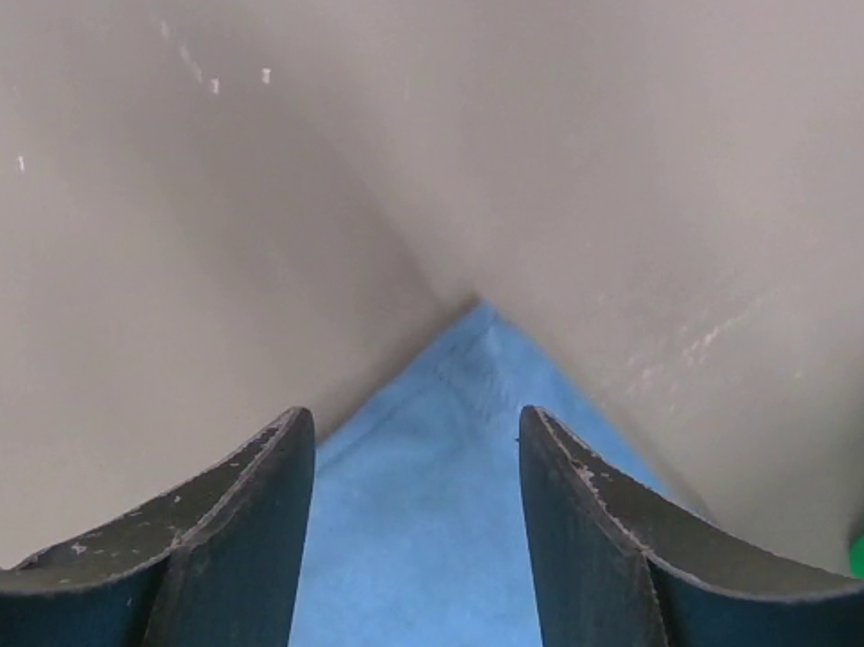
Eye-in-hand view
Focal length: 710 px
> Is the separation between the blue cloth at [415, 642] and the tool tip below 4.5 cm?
No.
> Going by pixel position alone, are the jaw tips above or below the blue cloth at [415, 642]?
Above.
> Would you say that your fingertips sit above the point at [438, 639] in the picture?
Yes.
